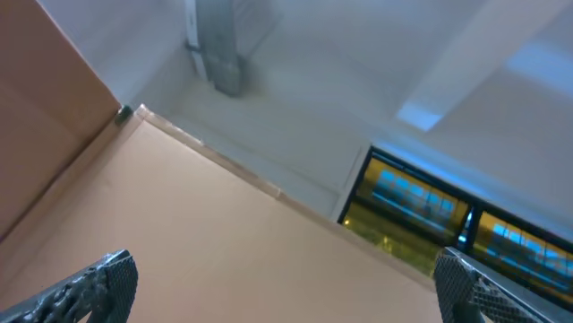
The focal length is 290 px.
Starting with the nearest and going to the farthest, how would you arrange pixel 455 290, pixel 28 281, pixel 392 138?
pixel 455 290 → pixel 28 281 → pixel 392 138

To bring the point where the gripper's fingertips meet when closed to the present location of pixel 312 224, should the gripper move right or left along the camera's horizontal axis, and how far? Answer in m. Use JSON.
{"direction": "right", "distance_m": 0.075}

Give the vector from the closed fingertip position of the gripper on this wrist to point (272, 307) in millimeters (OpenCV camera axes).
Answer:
(-40, 357, 686)

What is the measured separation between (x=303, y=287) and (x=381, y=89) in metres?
1.48

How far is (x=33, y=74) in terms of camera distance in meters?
0.57

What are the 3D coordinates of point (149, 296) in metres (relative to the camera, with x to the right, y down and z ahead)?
(-0.358, 0.346, 0.744)

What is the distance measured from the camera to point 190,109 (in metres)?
2.30

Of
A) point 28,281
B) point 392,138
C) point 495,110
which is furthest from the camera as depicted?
point 392,138

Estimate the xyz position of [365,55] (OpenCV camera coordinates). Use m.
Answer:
(0.479, -0.657, 1.782)

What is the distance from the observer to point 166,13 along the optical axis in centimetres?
214.1

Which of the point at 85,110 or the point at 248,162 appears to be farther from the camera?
the point at 248,162

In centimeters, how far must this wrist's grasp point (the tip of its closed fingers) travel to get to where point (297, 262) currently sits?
78.4

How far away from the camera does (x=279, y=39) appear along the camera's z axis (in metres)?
2.00

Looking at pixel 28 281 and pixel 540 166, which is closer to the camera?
pixel 28 281

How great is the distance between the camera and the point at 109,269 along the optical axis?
0.262 feet

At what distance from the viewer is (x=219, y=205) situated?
33.83 inches

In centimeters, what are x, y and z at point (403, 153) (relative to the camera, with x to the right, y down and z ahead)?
(87.8, -6.3, 220.4)

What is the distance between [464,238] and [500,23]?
144.6 cm

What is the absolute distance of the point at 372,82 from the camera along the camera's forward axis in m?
1.90

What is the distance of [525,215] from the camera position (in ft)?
6.83

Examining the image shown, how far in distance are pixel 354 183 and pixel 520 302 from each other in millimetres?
2185

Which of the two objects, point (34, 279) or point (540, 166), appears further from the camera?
point (540, 166)

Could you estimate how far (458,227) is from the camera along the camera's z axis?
2.17 m

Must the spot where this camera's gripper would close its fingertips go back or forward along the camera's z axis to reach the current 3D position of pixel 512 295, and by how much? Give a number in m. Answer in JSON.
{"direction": "back", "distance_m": 0.029}

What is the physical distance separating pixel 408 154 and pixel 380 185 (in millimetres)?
311

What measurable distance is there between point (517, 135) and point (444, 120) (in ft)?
1.31

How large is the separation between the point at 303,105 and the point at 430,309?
174.4 centimetres
